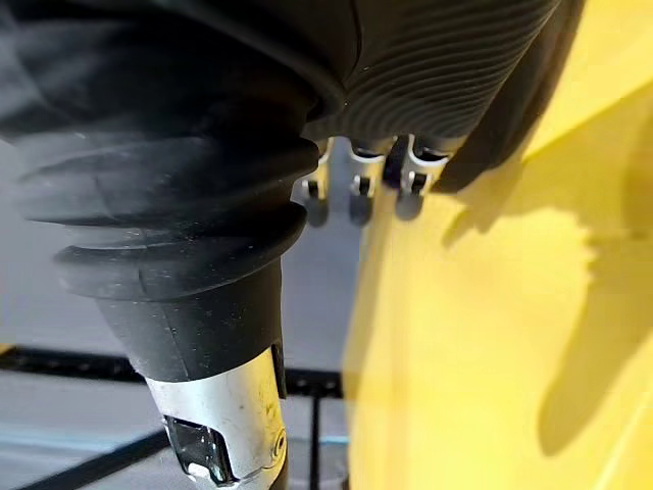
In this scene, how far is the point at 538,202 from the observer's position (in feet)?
0.526

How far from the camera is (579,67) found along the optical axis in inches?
5.31

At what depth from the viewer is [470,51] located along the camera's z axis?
7.5cm

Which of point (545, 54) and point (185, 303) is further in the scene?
point (545, 54)

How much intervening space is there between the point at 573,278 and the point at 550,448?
9.0 cm

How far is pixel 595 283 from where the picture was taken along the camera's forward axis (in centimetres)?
13.3

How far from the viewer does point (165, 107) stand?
0.053m

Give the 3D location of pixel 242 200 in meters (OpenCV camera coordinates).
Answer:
(-0.016, -0.012, 0.066)

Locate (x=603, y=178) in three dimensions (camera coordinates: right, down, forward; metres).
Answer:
(0.119, -0.033, 0.128)

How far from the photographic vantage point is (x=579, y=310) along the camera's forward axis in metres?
0.141

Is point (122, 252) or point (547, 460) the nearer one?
point (122, 252)

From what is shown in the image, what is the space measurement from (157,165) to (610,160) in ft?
0.540

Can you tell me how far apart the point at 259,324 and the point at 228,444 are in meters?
0.036

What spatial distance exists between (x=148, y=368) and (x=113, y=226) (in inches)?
1.60

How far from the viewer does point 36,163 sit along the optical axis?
5.7 centimetres

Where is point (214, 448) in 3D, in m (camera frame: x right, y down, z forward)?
(-0.029, 0.054, 0.087)

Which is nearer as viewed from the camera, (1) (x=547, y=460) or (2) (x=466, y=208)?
(1) (x=547, y=460)

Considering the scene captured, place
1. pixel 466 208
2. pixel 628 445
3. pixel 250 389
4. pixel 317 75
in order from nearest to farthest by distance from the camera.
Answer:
pixel 317 75
pixel 250 389
pixel 628 445
pixel 466 208

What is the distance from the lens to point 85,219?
6.1 cm

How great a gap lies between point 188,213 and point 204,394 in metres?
0.050

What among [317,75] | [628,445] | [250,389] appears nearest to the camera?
[317,75]

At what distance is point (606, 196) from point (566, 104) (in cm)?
4.8

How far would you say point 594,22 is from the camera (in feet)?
0.411
